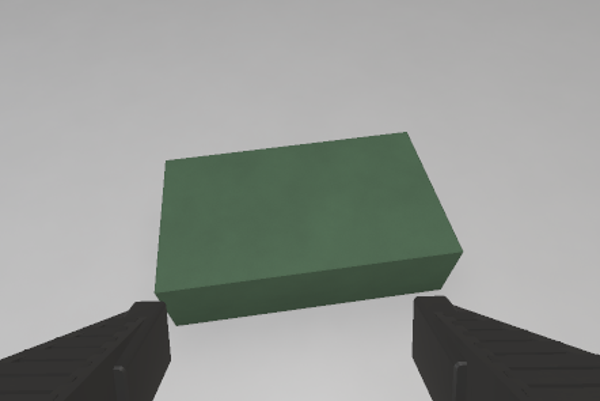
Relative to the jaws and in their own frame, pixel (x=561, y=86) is 283 mm to the right, 74 mm up and 339 mm forward.
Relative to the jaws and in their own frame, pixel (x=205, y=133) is 84 mm to the left, 27 mm up and 297 mm forward.
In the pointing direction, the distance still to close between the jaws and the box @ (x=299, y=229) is 147 mm.
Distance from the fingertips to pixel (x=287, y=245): 141 mm.
